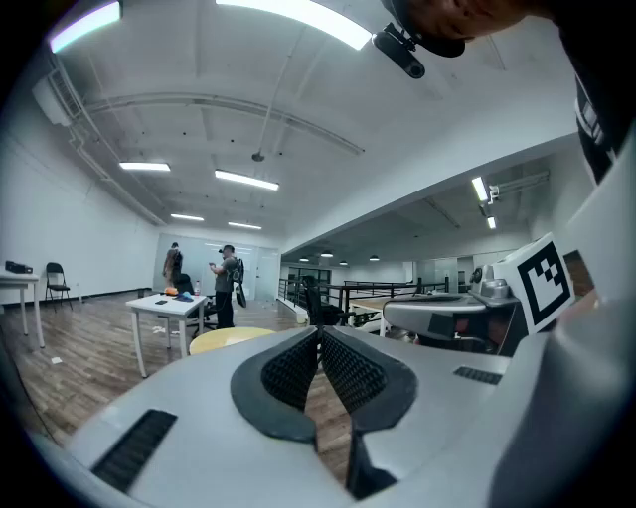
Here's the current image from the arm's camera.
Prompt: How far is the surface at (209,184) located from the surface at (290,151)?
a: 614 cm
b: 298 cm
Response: b: 298 cm

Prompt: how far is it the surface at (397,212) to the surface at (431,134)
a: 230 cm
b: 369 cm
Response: b: 369 cm

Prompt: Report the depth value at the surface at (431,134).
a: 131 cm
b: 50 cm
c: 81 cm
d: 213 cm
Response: a: 131 cm

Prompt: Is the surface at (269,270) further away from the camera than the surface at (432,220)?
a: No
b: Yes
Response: b: Yes

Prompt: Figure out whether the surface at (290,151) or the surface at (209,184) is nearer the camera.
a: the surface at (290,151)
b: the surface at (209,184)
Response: a: the surface at (290,151)

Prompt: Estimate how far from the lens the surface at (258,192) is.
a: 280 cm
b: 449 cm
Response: b: 449 cm

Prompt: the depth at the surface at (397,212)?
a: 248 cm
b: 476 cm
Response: b: 476 cm

